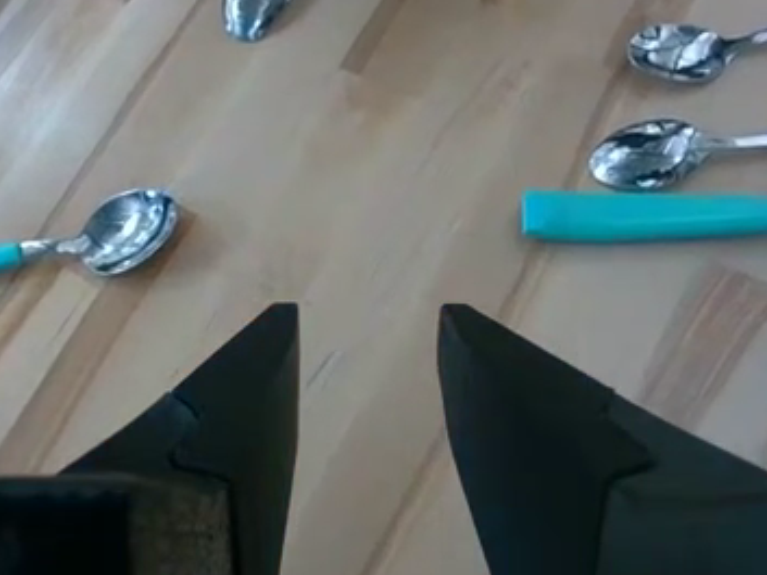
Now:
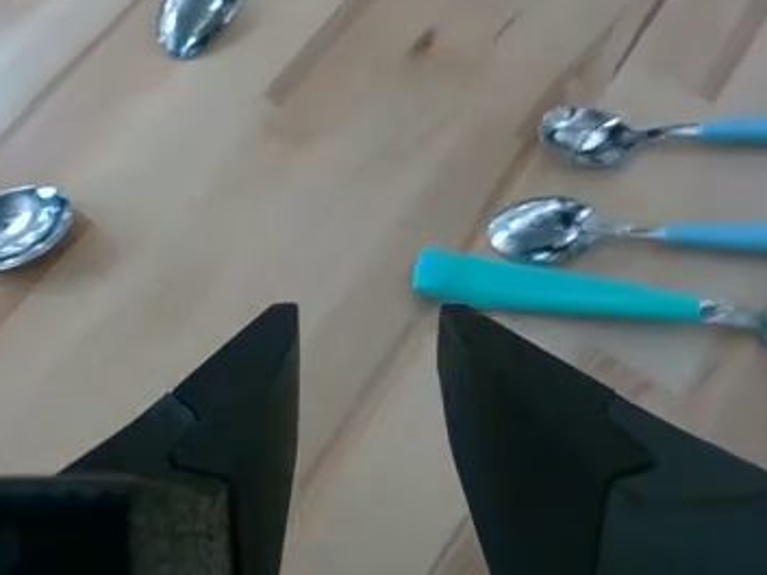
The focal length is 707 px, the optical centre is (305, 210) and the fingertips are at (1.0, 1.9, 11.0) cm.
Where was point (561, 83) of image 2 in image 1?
[643, 4]
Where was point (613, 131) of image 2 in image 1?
[708, 43]
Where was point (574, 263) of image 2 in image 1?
[686, 184]
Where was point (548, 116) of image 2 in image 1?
[636, 39]
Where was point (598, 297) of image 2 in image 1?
[717, 215]
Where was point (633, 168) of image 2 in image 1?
[736, 77]
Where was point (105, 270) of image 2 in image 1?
[214, 260]
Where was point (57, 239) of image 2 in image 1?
[166, 237]
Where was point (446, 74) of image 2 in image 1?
[522, 16]
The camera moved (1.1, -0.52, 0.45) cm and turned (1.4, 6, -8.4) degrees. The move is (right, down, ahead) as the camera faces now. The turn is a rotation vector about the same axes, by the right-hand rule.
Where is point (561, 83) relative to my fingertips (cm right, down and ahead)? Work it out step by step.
Match in image 1: (643, 4)
Lens distortion: small, but the shift is too small to rely on once the turn is undone
Depth ≈ 32.8 cm
Right of the camera = (x − centre x) × depth / focal length = (561 − 305) × 32.8 / 707 = 11.9 cm
Down from the camera = (y − centre y) × depth / focal length = (83 − 210) × 32.8 / 707 = -5.9 cm
From the fingertips = (right, down, depth) − fingertips = (11.9, -5.9, 32.8) − (1.0, 1.9, 11.0) = (10.9, -7.8, 21.8) cm
Between the fingers? no
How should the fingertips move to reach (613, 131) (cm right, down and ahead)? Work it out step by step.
Match in image 1: (708, 43)
Lens distortion: small, but the shift is too small to rely on once the turn is undone
Depth ≈ 30.8 cm
Right of the camera = (x − centre x) × depth / focal length = (613 − 305) × 30.8 / 707 = 13.4 cm
Down from the camera = (y − centre y) × depth / focal length = (131 − 210) × 30.8 / 707 = -3.4 cm
From the fingertips = (right, down, depth) − fingertips = (13.4, -3.4, 30.8) − (1.0, 1.9, 11.0) = (12.4, -5.3, 19.8) cm
Between the fingers? no
